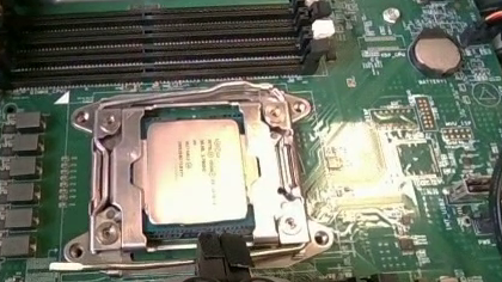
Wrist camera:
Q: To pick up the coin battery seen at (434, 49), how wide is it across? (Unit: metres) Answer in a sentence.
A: The span of the coin battery seen at (434, 49) from edge to edge is 0.023 metres.
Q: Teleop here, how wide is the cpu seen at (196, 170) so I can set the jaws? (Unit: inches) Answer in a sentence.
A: The real width of the cpu seen at (196, 170) is roughly 1.6 inches.
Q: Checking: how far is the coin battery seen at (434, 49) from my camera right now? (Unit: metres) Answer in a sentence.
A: From where the picture was taken, the coin battery seen at (434, 49) is about 0.215 metres away.
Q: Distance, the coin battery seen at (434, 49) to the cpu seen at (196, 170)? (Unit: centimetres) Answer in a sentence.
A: The cpu seen at (196, 170) lies at a distance from the coin battery seen at (434, 49) of about 12.5 centimetres.
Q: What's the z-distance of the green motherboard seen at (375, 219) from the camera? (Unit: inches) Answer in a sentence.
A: The range from the camera to the green motherboard seen at (375, 219) is 7.4 inches.
